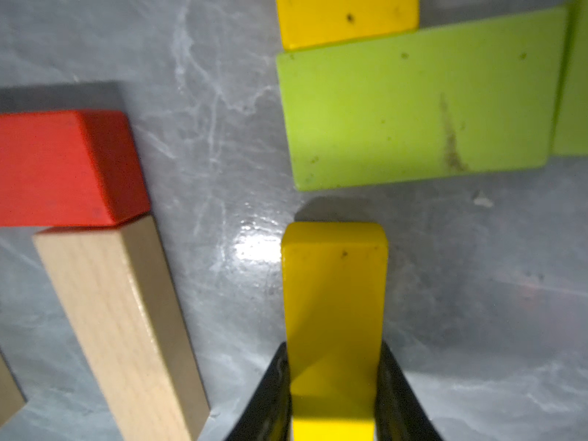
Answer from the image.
depth reading for the wood leg at (123, 328): 9cm
depth reading for the yellow block at (333, 290): 7cm
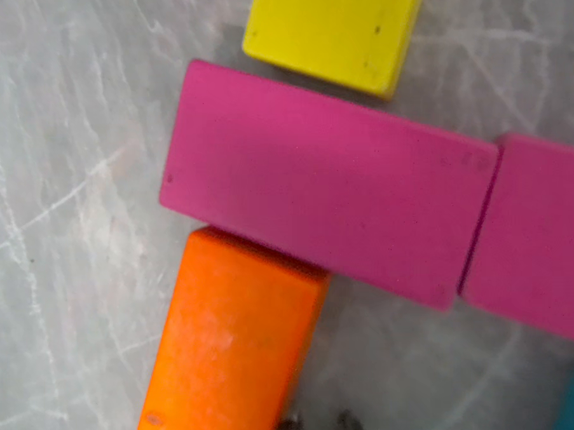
depth reading for the orange block at (219, 408): 9cm
depth reading for the short magenta block at (324, 186): 8cm
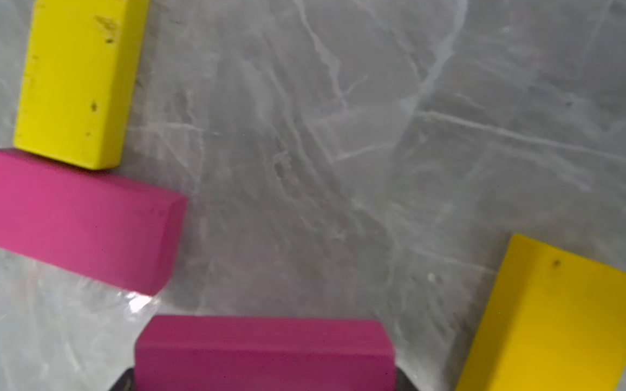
depth reading for the loose magenta block at (81, 220): 10cm
depth reading for the grey table at (363, 89): 11cm
